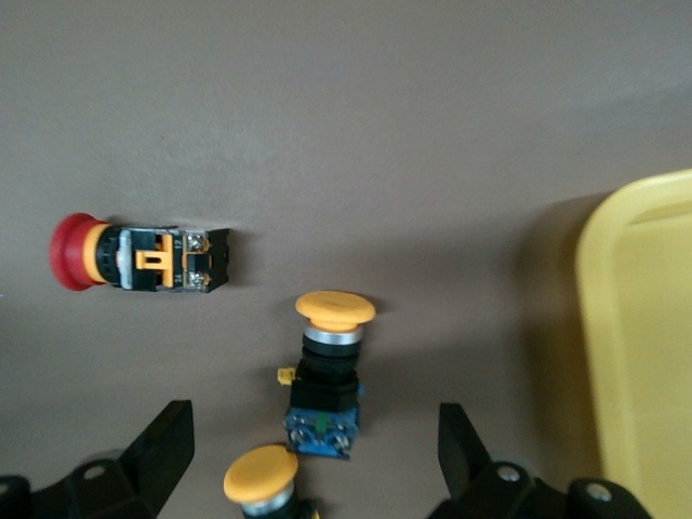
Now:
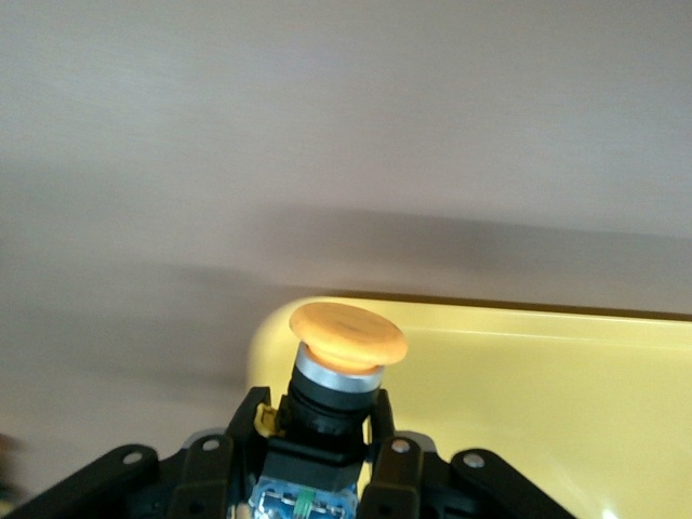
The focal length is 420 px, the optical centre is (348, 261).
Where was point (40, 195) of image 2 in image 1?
[292, 175]
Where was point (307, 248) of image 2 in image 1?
[570, 152]
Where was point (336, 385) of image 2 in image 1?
moved
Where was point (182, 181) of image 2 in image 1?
[427, 119]
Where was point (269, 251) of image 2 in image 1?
[531, 167]
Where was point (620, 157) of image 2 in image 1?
out of view
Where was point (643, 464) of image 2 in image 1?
out of view
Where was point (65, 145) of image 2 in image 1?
[308, 118]
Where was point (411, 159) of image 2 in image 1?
[660, 24]
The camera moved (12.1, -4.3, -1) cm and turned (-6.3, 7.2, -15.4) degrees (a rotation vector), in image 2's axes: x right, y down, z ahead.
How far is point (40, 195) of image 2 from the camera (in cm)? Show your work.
Match in image 1: (292, 175)
Lens distortion: small
With the camera's turn undone = (292, 175) rotated by (6.3, -7.2, 15.4) degrees = (268, 104)
Parallax in x = 268 - 40 = 228 px
Pixels from centre = 268 - 348 = -80 px
Depth = (focal length · move right - pixels from centre · move ahead) / parallax = (420 · 12.1 - (-80) · (-1)) / 228 = (5082 - 80) / 228 = 5002 / 228 = 21.9 cm
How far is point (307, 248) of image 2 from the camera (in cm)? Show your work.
Match in image 1: (570, 152)
Lens distortion: small
With the camera's turn undone = (570, 152) rotated by (6.3, -7.2, 15.4) degrees = (537, 165)
Parallax in x = 537 - 307 = 230 px
Pixels from centre = 537 - 348 = 189 px
Depth = (focal length · move right - pixels from centre · move ahead) / parallax = (420 · 12.1 - 189 · (-1)) / 230 = (5082 - (-189)) / 230 = 5271 / 230 = 22.9 cm
